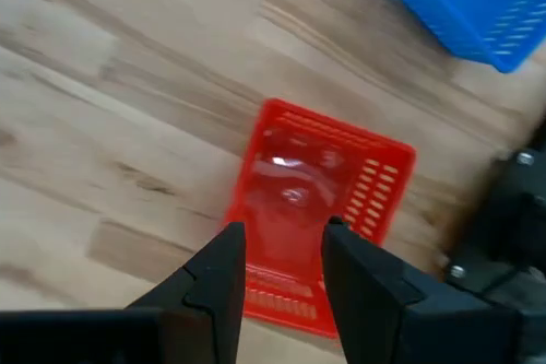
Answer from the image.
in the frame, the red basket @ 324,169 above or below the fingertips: above
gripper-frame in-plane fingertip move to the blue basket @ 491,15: 18.0 cm right and 7.7 cm up
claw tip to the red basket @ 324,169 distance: 19.7 cm
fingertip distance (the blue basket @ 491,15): 29.2 cm
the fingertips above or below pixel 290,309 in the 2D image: above
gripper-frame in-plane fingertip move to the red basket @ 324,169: 4.7 cm right and 4.5 cm down
